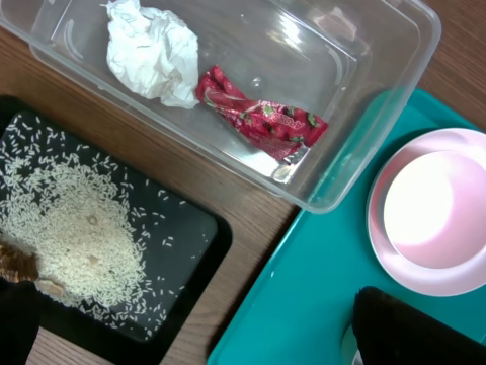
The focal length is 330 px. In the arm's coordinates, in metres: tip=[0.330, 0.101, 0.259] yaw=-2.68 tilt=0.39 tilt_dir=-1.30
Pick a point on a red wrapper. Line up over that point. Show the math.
Red wrapper: pixel (279, 127)
Going straight down, the gripper lands at: (178, 196)
Offset right in the picture ≈ 0.093 m
Offset up in the picture ≈ 0.071 m
Picture right, in the arm's axes = (cos(yaw), sin(yaw)) = (cos(-2.68), sin(-2.68)) = (-0.895, -0.445)
Picture up, in the arm's axes = (-sin(yaw), cos(yaw)) = (0.445, -0.895)
Move = offset right × picture right + offset up × picture up = 0.093 × (-0.895, -0.445) + 0.071 × (0.445, -0.895) = (-0.052, -0.105) m
Goal = tip + move = (0.330, 0.101) + (-0.052, -0.105) = (0.278, -0.004) m
Length of the move = √((-0.052)² + (-0.105)²) = 0.117 m
Lined up before the move (within 0.02 m)? 0.117 ≥ 0.02, so no
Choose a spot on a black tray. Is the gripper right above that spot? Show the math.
Black tray: pixel (184, 264)
Going straight down, the gripper lands at: (178, 196)
Offset right in the picture ≈ 0.008 m
Offset up in the picture ≈ -0.076 m
Picture right, in the arm's axes = (cos(yaw), sin(yaw)) = (cos(-2.68), sin(-2.68)) = (-0.895, -0.445)
Picture up, in the arm's axes = (-sin(yaw), cos(yaw)) = (0.445, -0.895)
Move = offset right × picture right + offset up × picture up = 0.008 × (-0.895, -0.445) + (-0.076) × (0.445, -0.895) = (-0.041, 0.064) m
Goal = tip + move = (0.330, 0.101) + (-0.041, 0.064) = (0.289, 0.165) m
Length of the move = √((-0.041)² + 0.064²) = 0.076 m
Lined up (within 0.02 m)? 0.076 ≥ 0.02, so no
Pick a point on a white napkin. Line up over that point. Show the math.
White napkin: pixel (153, 41)
Going straight down, the gripper lands at: (178, 196)
Offset right in the picture ≈ -0.024 m
Offset up in the picture ≈ 0.149 m
Picture right, in the arm's axes = (cos(yaw), sin(yaw)) = (cos(-2.68), sin(-2.68)) = (-0.895, -0.445)
Picture up, in the arm's axes = (-sin(yaw), cos(yaw)) = (0.445, -0.895)
Move = offset right × picture right + offset up × picture up = -0.024 × (-0.895, -0.445) + 0.149 × (0.445, -0.895) = (0.088, -0.123) m
Goal = tip + move = (0.330, 0.101) + (0.088, -0.123) = (0.418, -0.022) m
Length of the move = √(0.088² + (-0.123)²) = 0.151 m
Lined up before the move (within 0.02 m)? 0.151 ≥ 0.02, so no
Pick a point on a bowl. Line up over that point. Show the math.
Bowl: pixel (443, 262)
Going straight down, the gripper lands at: (178, 196)
Offset right in the picture ≈ 0.297 m
Offset up in the picture ≈ -0.072 m
Picture right, in the arm's axes = (cos(yaw), sin(yaw)) = (cos(-2.68), sin(-2.68)) = (-0.895, -0.445)
Picture up, in the arm's axes = (-sin(yaw), cos(yaw)) = (0.445, -0.895)
Move = offset right × picture right + offset up × picture up = 0.297 × (-0.895, -0.445) + (-0.072) × (0.445, -0.895) = (-0.298, -0.068) m
Goal = tip + move = (0.330, 0.101) + (-0.298, -0.068) = (0.032, 0.033) m
Length of the move = √((-0.298)² + (-0.068)²) = 0.306 m
Lined up before the move (within 0.02 m)? 0.306 ≥ 0.02, so no
